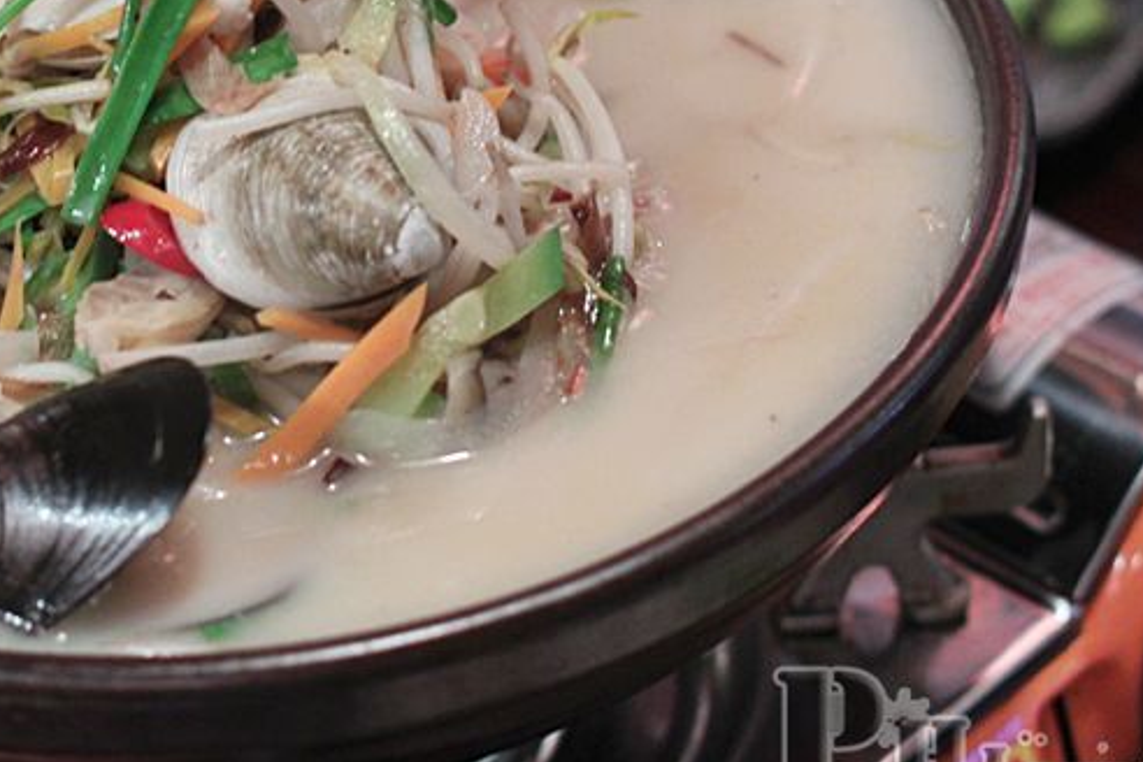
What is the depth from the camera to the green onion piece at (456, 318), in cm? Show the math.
Edge pixels: (360, 408), (562, 236)
Physical size across the view ≈ 4.5 cm
Size in pixels = √((562 − 360)² + (408 − 236)²) = 265 px
Focal length ≈ 3320 px
Depth = focal length × physical size ÷ size in pixels = 3320 × 4.5 ÷ 265 = 56.4 cm
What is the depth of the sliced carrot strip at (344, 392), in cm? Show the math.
Edge pixels: (426, 287), (249, 478)
Physical size across the view ≈ 4.4 cm
Size in pixels = √((426 − 249)² + (478 − 287)²) = 260 px
Depth = focal length × physical size ÷ size in pixels = 3320 × 4.4 ÷ 260 = 56.2 cm
